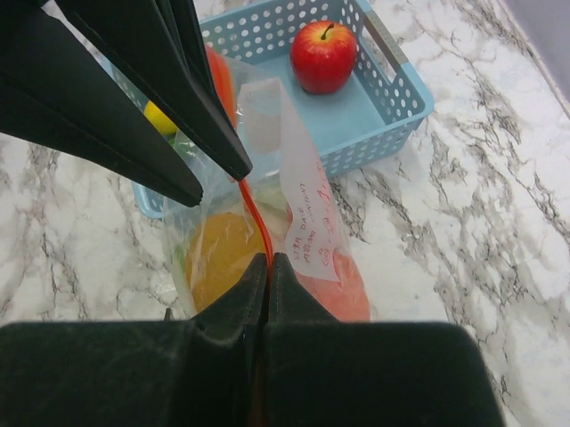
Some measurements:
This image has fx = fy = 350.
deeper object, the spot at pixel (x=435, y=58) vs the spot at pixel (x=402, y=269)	the spot at pixel (x=435, y=58)
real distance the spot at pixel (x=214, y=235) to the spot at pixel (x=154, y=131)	0.104 meters
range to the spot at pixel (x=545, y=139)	0.414 meters
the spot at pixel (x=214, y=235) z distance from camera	0.209 meters
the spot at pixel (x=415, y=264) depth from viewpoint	0.369 meters
